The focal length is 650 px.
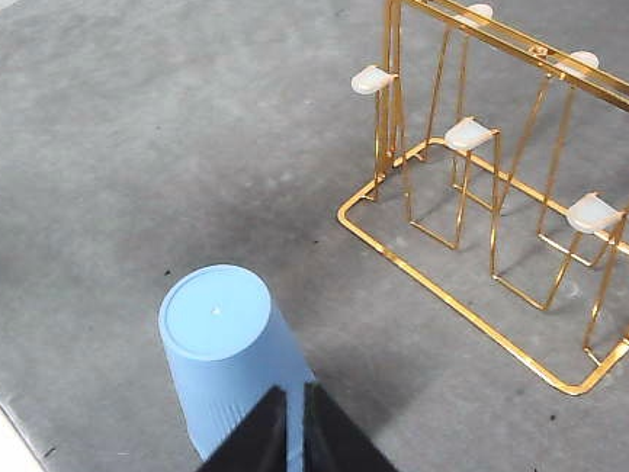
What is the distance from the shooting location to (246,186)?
1.889 feet

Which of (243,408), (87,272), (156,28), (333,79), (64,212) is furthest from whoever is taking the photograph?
(156,28)

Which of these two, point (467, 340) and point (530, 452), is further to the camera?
point (467, 340)

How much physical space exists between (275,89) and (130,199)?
188 mm

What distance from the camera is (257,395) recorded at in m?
0.333

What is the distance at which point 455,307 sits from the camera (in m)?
0.476

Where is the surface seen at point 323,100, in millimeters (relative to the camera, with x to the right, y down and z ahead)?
(8, -132, 641)

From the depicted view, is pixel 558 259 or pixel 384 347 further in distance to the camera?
pixel 558 259

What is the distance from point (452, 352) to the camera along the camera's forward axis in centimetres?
45.6

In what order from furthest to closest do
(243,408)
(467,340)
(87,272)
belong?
(87,272), (467,340), (243,408)

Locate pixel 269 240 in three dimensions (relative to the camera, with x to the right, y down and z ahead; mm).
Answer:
(-37, 4, 535)

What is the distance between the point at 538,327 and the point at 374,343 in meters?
0.114

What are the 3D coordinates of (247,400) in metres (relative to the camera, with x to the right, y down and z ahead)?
(-0.034, 0.084, 0.333)

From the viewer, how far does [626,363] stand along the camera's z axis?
439 mm

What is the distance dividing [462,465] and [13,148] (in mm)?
504

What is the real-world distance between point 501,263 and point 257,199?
20.8cm

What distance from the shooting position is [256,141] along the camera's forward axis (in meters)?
0.612

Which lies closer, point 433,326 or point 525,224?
point 433,326

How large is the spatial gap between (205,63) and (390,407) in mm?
431

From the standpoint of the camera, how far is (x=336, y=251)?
0.521 m

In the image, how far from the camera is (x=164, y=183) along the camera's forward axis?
0.588 meters

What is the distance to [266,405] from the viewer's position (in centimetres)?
10.9

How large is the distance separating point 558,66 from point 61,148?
45.9 cm
